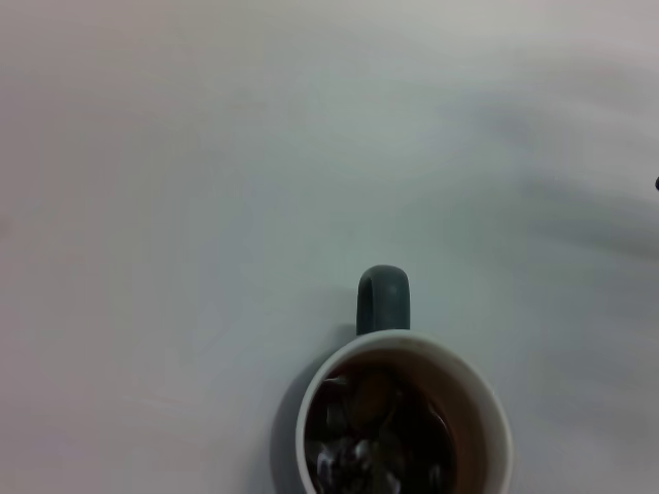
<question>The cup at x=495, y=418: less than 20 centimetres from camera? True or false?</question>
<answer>false</answer>
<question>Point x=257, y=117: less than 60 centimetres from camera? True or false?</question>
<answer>true</answer>
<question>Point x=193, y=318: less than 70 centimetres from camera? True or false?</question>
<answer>true</answer>
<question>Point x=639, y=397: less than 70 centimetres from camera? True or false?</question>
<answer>true</answer>
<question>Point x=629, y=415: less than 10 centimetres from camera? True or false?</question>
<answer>false</answer>
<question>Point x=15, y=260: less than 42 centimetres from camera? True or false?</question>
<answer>true</answer>
